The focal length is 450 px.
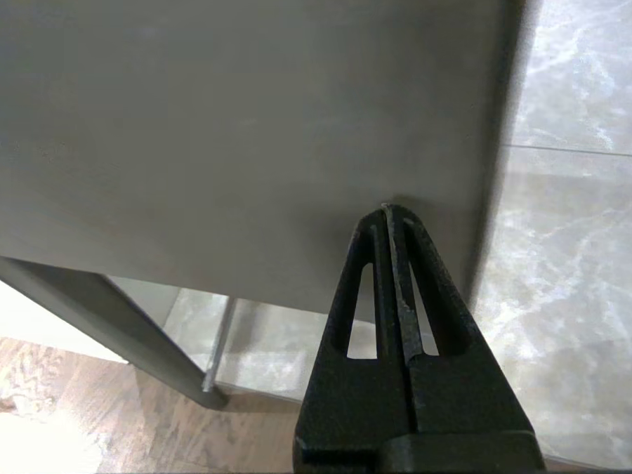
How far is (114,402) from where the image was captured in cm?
81.1

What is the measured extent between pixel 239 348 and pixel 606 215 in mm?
730

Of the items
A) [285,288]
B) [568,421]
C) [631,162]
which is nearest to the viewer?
[285,288]

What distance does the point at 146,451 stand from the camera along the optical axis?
2.483ft

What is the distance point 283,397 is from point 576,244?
0.595 m

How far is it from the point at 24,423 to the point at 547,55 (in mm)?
1350

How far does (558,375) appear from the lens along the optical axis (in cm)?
69.5

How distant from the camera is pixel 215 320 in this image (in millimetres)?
853

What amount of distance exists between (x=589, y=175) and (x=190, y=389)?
843 millimetres

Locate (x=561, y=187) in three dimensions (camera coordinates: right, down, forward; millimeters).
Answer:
(493, -100, 872)

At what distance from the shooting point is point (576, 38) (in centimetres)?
108.5

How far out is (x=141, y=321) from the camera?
0.572 meters

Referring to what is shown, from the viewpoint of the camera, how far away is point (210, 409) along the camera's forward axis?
0.772 m

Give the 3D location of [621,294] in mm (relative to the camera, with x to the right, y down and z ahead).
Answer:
(528, 100, 740)

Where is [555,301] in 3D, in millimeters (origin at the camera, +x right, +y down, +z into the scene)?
(418, 113, 758)

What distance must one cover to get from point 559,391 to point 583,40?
0.884 m

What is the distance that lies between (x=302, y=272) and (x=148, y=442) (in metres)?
0.710

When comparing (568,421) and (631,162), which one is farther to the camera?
(631,162)

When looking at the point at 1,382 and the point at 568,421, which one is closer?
the point at 568,421

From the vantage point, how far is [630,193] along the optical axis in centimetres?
83.6

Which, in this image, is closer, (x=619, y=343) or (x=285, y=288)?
(x=285, y=288)

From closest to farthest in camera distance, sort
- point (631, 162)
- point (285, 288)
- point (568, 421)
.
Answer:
point (285, 288) < point (568, 421) < point (631, 162)

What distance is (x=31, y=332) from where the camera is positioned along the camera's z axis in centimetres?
92.1
